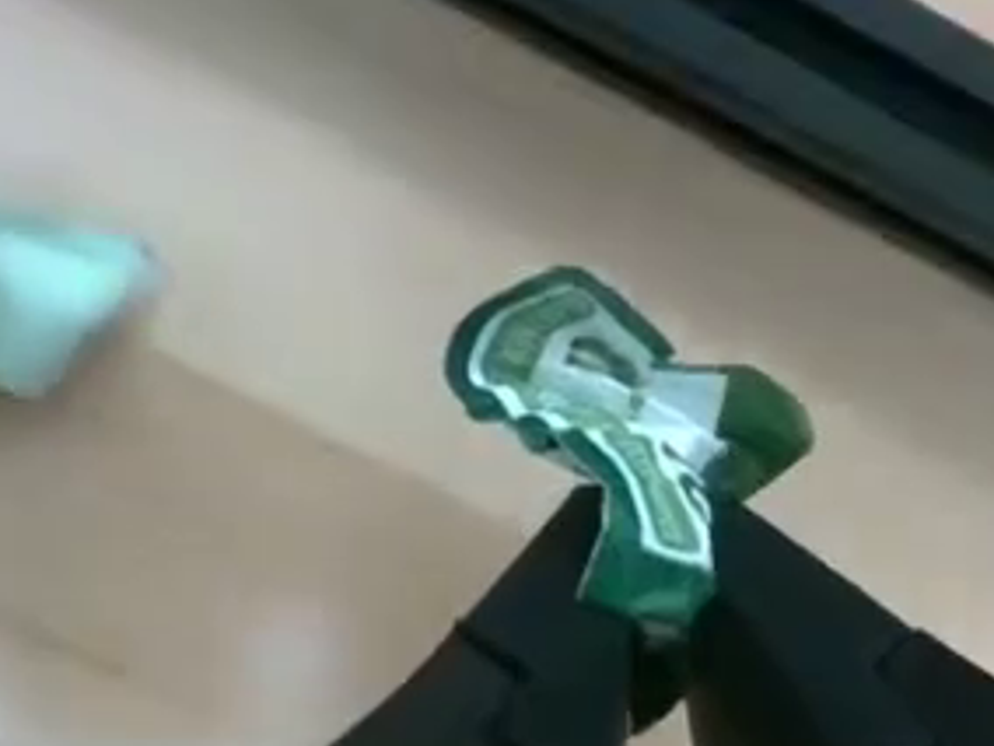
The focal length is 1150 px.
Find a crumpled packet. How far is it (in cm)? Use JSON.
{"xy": [617, 415], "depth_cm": 9.9}
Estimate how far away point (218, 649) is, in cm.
13.2
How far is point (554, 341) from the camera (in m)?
0.101
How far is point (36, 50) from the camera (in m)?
0.132
